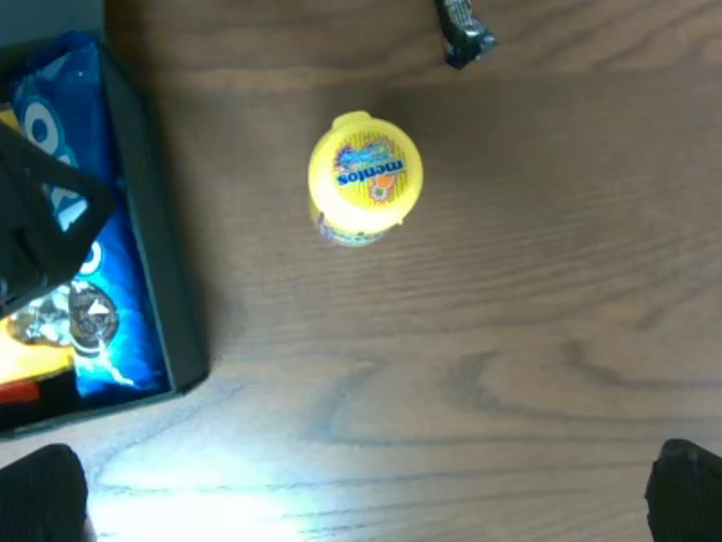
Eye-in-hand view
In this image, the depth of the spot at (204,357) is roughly 35cm.
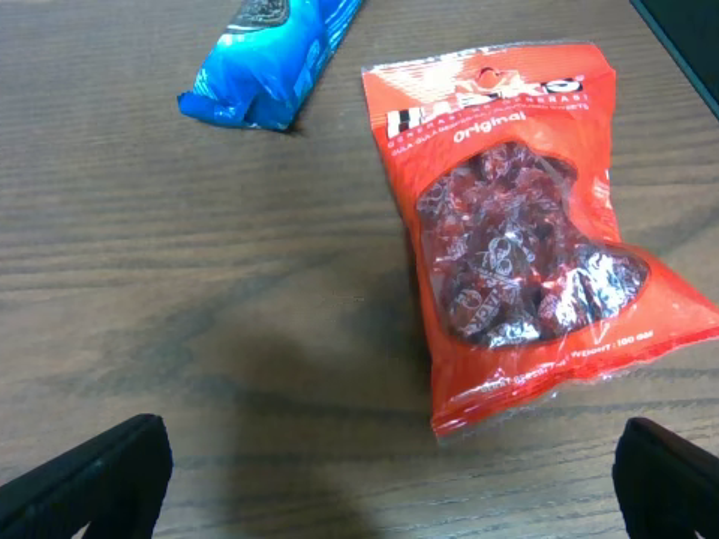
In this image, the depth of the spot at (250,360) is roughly 20cm.
